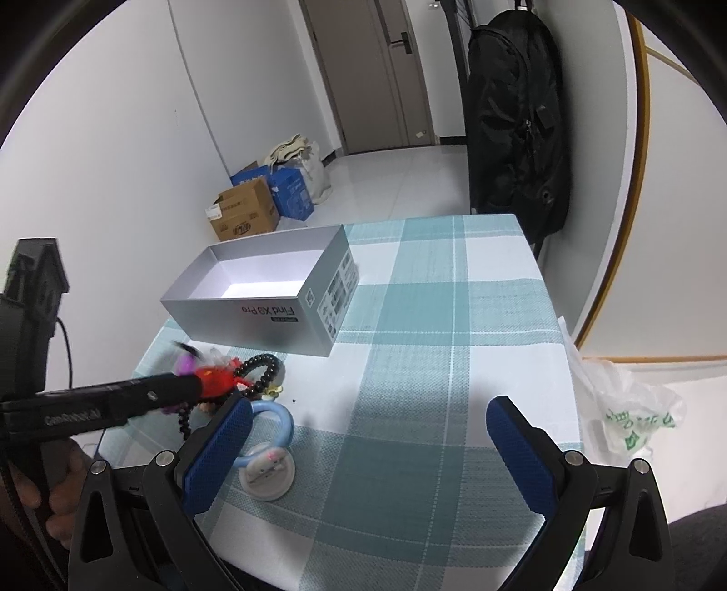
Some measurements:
For the white round charm at (268,475) versus the open grey phone box at (255,313), closer to the camera is the white round charm.
The camera sees the surface at (555,291) at a depth of 48.9 cm.
From the lens, the surface at (303,385) is about 20.1 cm away.
The camera is separated from the checked teal tablecloth at (409,318) by 22.5 cm.
The surface at (508,408) sits 8.8 cm from the camera.
The distance from the camera to the black beads at (266,361) is 21.5 cm.
The white round charm at (268,475) and the open grey phone box at (255,313) sit about 11.6 cm from each other.
